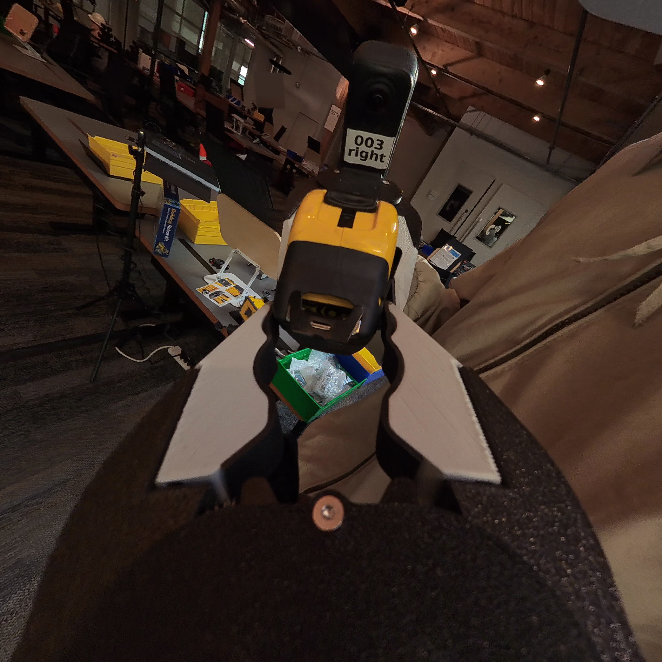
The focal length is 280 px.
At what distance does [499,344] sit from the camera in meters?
0.248

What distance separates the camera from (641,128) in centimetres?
288.0

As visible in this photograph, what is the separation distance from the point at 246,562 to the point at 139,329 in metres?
2.011

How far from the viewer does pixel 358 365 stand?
1093 mm

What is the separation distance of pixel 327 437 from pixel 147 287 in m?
2.083

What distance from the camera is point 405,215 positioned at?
23.2 cm

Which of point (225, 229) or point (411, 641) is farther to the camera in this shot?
point (225, 229)

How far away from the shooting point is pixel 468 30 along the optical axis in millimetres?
3621

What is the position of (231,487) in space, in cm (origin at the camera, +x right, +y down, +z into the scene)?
(-2.3, 3.6, 6.5)

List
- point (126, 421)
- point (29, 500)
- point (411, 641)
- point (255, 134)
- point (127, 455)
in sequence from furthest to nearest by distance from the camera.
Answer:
point (255, 134)
point (126, 421)
point (29, 500)
point (127, 455)
point (411, 641)

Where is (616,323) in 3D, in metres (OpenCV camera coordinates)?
(0.198, -0.005, 0.194)

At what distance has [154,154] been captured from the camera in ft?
3.355

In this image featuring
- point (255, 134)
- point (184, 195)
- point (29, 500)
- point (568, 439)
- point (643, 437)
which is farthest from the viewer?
point (255, 134)

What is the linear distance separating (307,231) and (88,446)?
4.982 feet

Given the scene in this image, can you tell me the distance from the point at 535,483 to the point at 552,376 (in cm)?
18.5

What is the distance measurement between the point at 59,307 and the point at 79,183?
1.846 metres

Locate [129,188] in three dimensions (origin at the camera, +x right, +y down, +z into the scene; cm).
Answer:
(-97.5, -69.0, 137.1)

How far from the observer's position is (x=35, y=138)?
2505 mm

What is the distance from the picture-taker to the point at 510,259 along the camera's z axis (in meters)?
0.300

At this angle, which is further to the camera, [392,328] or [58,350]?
[58,350]

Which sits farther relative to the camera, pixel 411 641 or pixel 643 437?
pixel 643 437

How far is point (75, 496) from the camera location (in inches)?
40.65

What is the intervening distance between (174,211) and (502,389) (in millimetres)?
1249
